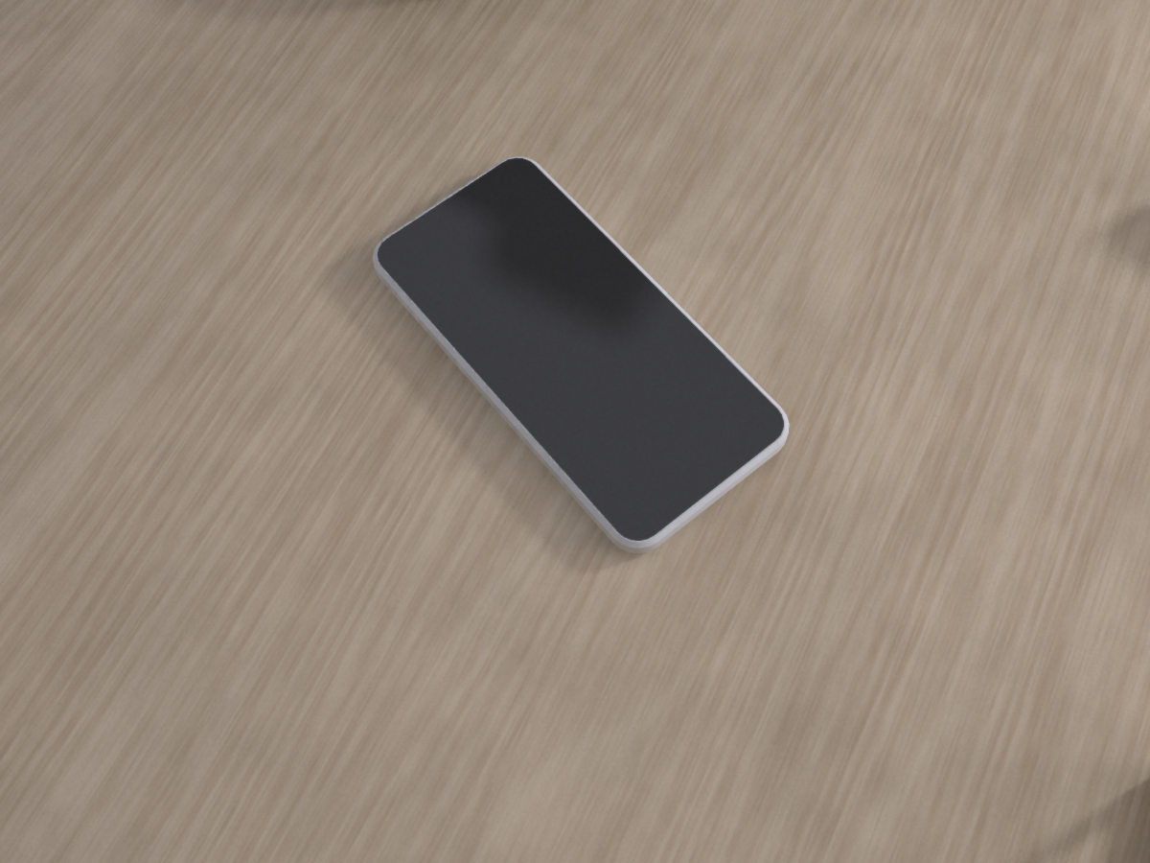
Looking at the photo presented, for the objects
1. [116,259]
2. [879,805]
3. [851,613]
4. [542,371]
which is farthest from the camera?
[116,259]

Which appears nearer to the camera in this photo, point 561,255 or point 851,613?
point 851,613

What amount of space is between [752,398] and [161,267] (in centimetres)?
22.6

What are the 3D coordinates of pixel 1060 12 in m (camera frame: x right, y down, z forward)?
(0.200, -0.172, 0.528)

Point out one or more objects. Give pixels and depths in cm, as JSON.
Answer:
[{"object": "phone", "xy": [582, 353], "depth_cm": 45.4}]

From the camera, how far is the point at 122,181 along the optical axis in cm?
50.1

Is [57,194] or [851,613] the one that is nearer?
[851,613]

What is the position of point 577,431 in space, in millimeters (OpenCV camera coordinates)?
(1, 0, 441)

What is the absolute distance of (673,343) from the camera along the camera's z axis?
1.493 ft

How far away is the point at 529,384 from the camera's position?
0.449 m

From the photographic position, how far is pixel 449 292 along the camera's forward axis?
0.466m

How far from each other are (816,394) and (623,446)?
0.073m

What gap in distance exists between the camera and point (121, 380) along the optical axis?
463 mm

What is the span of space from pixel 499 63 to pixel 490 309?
0.121 m

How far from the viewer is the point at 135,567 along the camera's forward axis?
1.415 ft

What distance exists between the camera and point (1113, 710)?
1.325 feet

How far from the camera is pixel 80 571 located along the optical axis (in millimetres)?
431

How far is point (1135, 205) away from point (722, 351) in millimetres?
173
